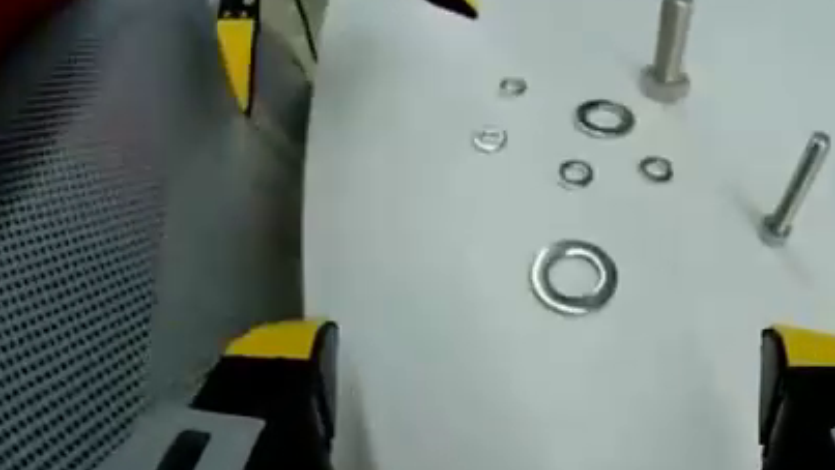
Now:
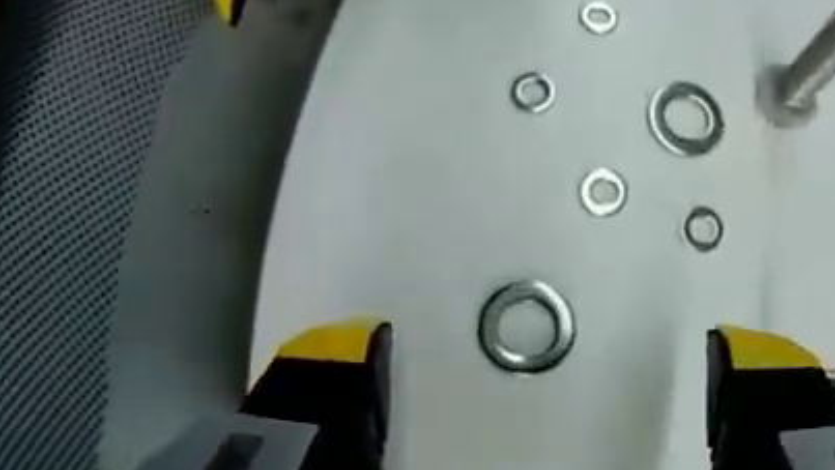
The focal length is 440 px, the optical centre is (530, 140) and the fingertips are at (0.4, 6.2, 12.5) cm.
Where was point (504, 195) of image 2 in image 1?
[502, 199]
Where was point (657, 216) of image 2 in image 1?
[618, 172]
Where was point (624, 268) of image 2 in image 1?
[616, 209]
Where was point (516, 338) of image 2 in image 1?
[566, 283]
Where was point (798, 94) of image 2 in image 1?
[670, 70]
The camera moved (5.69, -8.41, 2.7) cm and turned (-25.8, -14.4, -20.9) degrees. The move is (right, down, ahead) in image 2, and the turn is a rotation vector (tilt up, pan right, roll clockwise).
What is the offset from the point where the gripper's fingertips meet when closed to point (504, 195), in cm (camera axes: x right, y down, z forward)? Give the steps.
In image 1: (502, 199)
Lens distortion: small
Without the rotation = (502, 199) rotated by (25.8, 14.4, 20.9) degrees = (632, 5)
Parallax in y = 5 - 195 = -190 px
Pixels from centre = 5 - 140 = -135 px
Depth = (focal length * move down - pixels from centre * move ahead) / parallax = (440 * (-8.41) - (-135) * 2.7) / (-190) = (-3700.4 - (-364.5)) / (-190) = -3335.9 / (-190) = 17.6 cm
Right of the camera = (x - centre x) * depth / focal length = (504 - 530) * 17.6 / 440 = -1.0 cm
Down from the camera = (y - centre y) * depth / focal length = (195 - 140) * 17.6 / 440 = 2.2 cm
From the fingertips = (right, down, depth) - fingertips = (-1.0, 2.2, 17.6) - (0.4, 6.2, 12.5) = (-1.4, -4.0, 5.1) cm
Would the fingertips close on that exact spot? no
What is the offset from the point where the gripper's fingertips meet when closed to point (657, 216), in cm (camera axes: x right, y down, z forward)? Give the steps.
In image 1: (618, 172)
Lens distortion: small
Without the rotation = (618, 172) rotated by (25.8, 14.4, 20.9) degrees = (769, 21)
Parallax in y = 21 - 216 = -195 px
Pixels from centre = 21 - 140 = -119 px
Depth = (focal length * move down - pixels from centre * move ahead) / parallax = (440 * (-8.41) - (-119) * 2.7) / (-195) = (-3700.4 - (-321.3)) / (-195) = -3379.1 / (-195) = 17.3 cm
Right of the camera: about 5.2 cm
Down from the camera: about 3.1 cm
From the fingertips = (right, down, depth) - fingertips = (5.2, 3.1, 17.3) - (0.4, 6.2, 12.5) = (4.8, -3.1, 4.8) cm
Would the fingertips close on that exact spot? no
